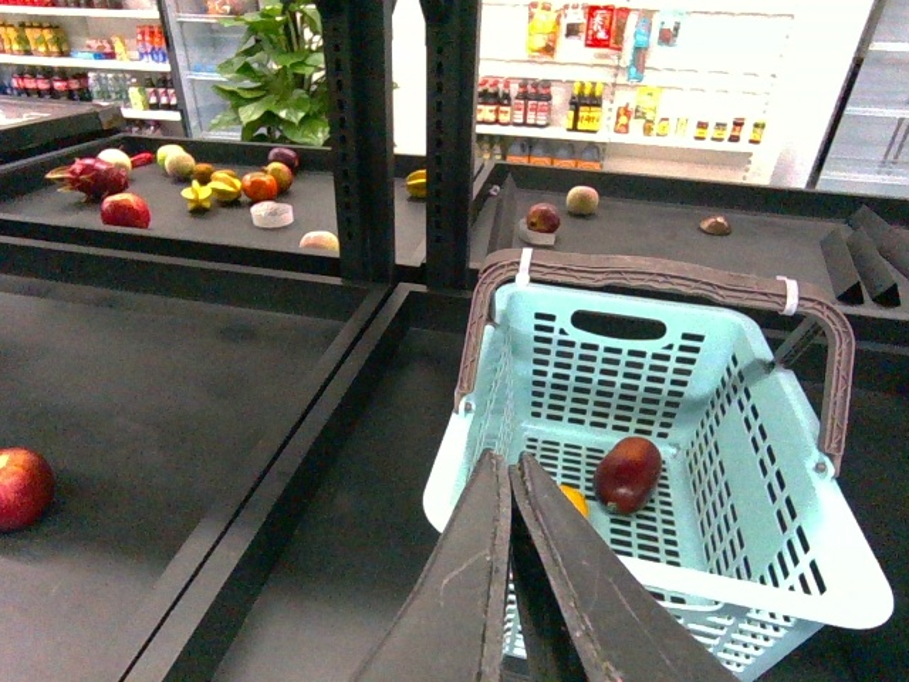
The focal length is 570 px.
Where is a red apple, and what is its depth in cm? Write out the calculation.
Pixel: (23, 485)
Opposite edges: (27, 448), (27, 526)
Size in pixels = 526 − 448 = 78 px
Actual size ≈ 7.9 cm
Distance = focal length × actual size / size in pixels = 570 × 7.9 / 78 = 57.7 cm
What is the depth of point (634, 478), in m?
0.582
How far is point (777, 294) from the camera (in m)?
0.416
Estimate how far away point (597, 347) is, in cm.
65.1
